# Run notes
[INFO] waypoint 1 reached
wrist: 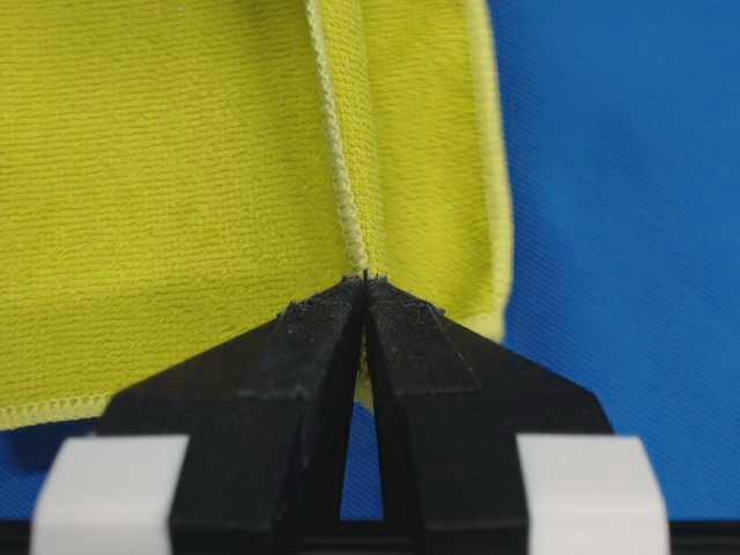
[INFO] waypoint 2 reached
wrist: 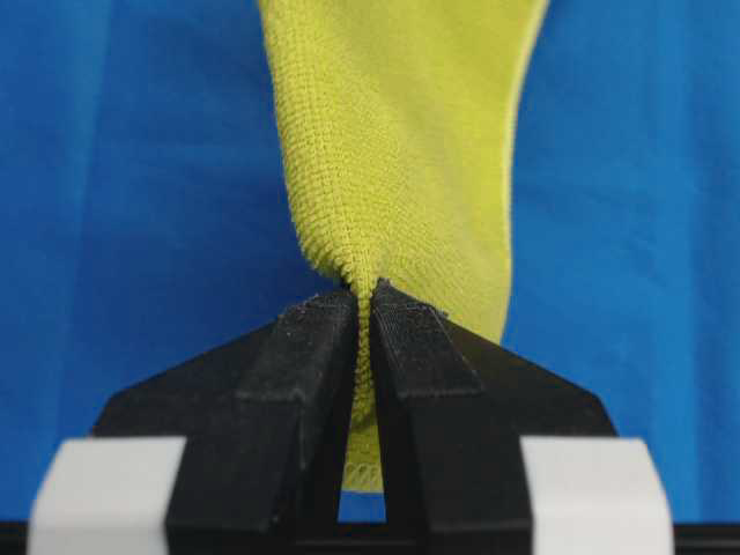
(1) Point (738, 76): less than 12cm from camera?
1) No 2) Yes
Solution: 1) No
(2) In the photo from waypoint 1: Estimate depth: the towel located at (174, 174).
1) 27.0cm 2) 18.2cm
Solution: 2) 18.2cm
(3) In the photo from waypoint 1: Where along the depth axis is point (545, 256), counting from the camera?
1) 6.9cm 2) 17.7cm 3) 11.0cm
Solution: 2) 17.7cm
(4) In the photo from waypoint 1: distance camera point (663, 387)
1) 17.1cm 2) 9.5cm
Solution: 1) 17.1cm
